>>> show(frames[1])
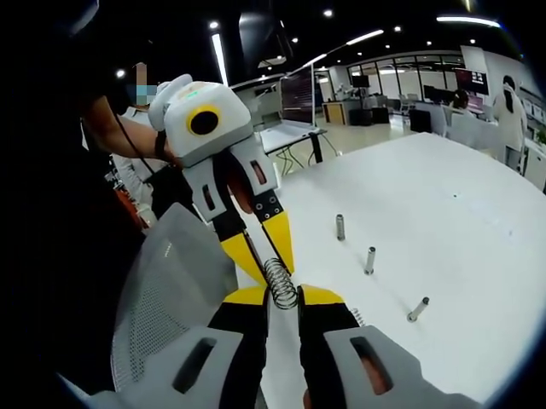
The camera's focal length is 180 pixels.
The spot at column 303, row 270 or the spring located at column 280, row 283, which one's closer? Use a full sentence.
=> Of the spring located at column 280, row 283 and the spot at column 303, row 270, nearest the camera position is the spring located at column 280, row 283.
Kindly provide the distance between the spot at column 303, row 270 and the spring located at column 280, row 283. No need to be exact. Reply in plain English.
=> Straight-line distance, the spot at column 303, row 270 to the spring located at column 280, row 283: 8 inches.
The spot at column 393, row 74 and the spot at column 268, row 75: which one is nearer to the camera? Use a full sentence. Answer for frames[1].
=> In the comparison between the spot at column 393, row 74 and the spot at column 268, row 75, the closer to the camera is the spot at column 393, row 74.
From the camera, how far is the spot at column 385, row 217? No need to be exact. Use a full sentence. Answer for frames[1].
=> The camera depth at the spot at column 385, row 217 is 14 inches.
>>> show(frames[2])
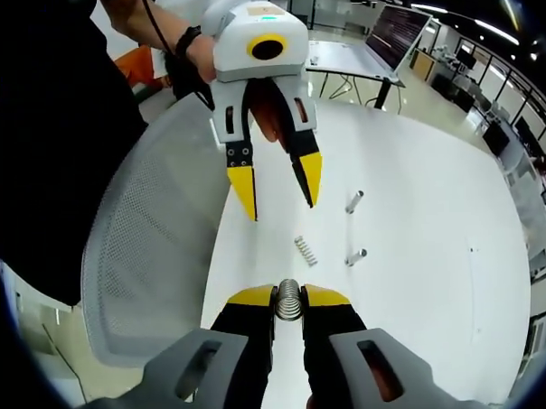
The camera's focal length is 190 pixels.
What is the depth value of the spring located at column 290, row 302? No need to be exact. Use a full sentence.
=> Seen from the camera, the spring located at column 290, row 302 lies at a depth of 4 inches.
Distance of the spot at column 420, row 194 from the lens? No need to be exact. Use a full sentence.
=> The z-distance from the camera to the spot at column 420, row 194 is 14 inches.
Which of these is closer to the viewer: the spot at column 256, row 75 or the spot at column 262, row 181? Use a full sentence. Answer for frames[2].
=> Of the spot at column 262, row 181 and the spot at column 256, row 75, the one nearer the lens is the spot at column 256, row 75.
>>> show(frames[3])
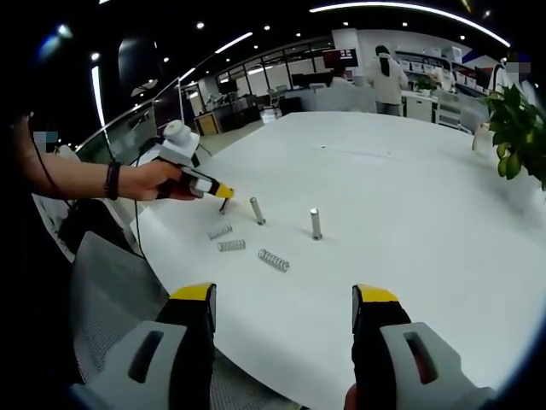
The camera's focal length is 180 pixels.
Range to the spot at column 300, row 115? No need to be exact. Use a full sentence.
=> The camera depth at the spot at column 300, row 115 is 41 inches.
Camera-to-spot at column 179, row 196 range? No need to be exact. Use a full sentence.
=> The distance from the camera to the spot at column 179, row 196 is 13 inches.
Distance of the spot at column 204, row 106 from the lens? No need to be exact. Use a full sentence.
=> Looking through the camera, the spot at column 204, row 106 is about 193 inches away.
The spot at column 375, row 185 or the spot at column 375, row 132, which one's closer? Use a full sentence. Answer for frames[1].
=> Looking at the spot at column 375, row 132 and the spot at column 375, row 185, what sits nearer the lens is the spot at column 375, row 185.
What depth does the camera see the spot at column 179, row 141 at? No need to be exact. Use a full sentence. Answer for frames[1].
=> Relative to the camera, the spot at column 179, row 141 sits at a depth of 5 inches.
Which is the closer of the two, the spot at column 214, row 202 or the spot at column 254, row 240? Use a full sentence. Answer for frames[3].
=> For the spot at column 214, row 202 versus the spot at column 254, row 240, closer to the camera is the spot at column 254, row 240.
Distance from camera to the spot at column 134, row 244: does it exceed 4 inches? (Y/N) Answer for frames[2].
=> Y
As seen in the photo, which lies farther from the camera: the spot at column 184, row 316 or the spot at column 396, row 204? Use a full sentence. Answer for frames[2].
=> Comparing the spot at column 184, row 316 with the spot at column 396, row 204, the object at greater depth is the spot at column 396, row 204.
